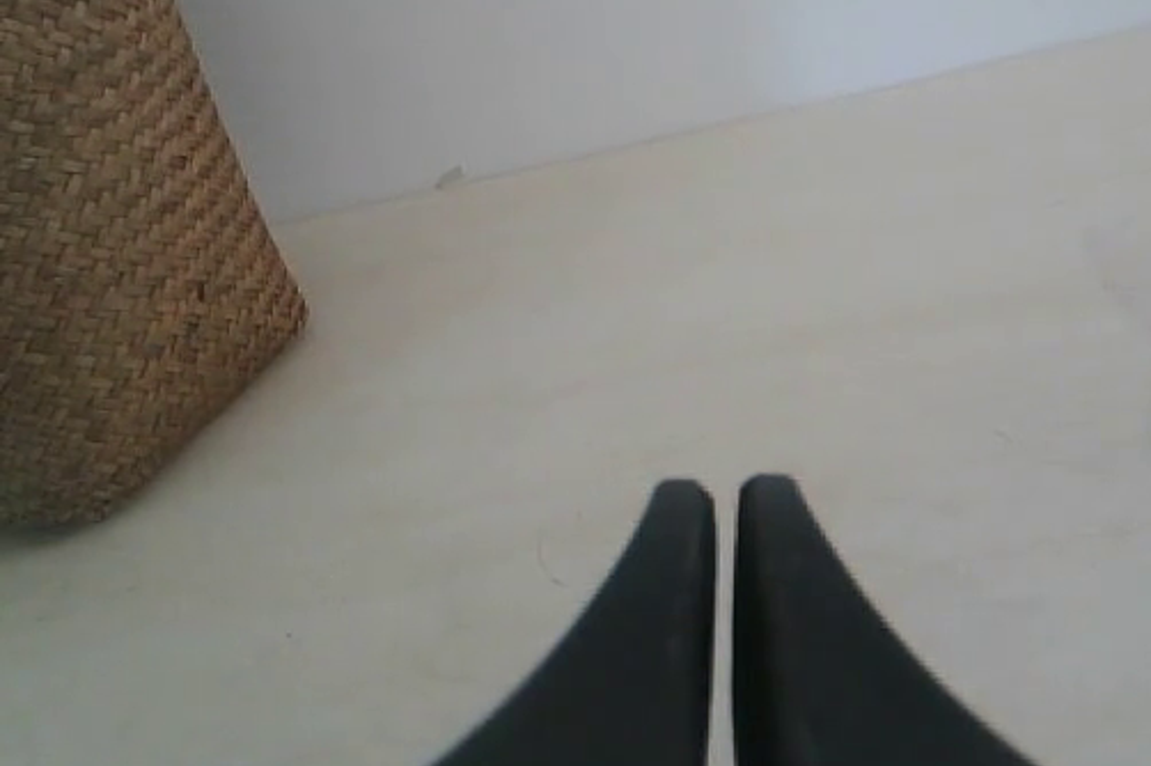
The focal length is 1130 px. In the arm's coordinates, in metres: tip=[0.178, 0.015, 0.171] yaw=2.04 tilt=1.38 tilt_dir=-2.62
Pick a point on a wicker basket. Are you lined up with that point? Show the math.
Wicker basket: pixel (115, 191)
Where the gripper would land if lowered vertically: below the picture
Offset right in the picture ~ -0.276 m
Offset up in the picture ~ 0.334 m
Picture right, in the arm's axes = (cos(yaw), sin(yaw)) = (cos(2.04), sin(2.04)) = (-0.452, 0.892)
Picture up, in the arm's axes = (-sin(yaw), cos(yaw)) = (-0.892, -0.452)
Move = offset right * picture right + offset up * picture up = -0.276 * (-0.452, 0.892) + 0.334 * (-0.892, -0.452) = (-0.173, -0.397) m
Target = tip + move = (0.178, 0.015) + (-0.173, -0.397) = (0.005, -0.382) m
Distance to move = sqrt((-0.173)**2 + (-0.397)**2) = 0.433 m
Lined up (within 0.02 m)? 0.433 >= 0.02, so no
